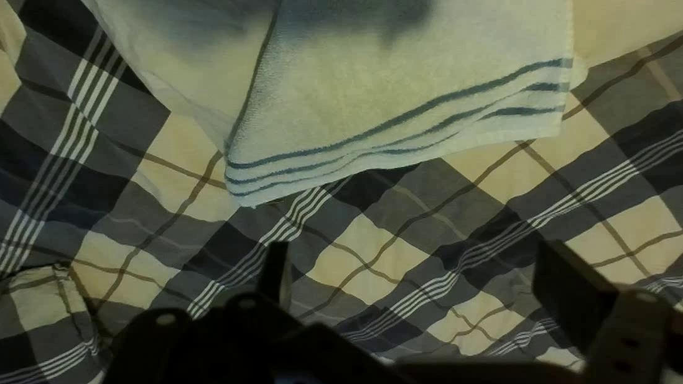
Tell me if point (48, 42) is beyond 100 centimeters from the camera. True or false?
False.
Depth reading at point (49, 198), in cm? Round it. Number only.
60
Okay, how far behind point (104, 48) does point (550, 141) sit, in cm? Round it. Number only.
13
What distance separates point (598, 139) from the camera, in cm? Round it. Number only.
59
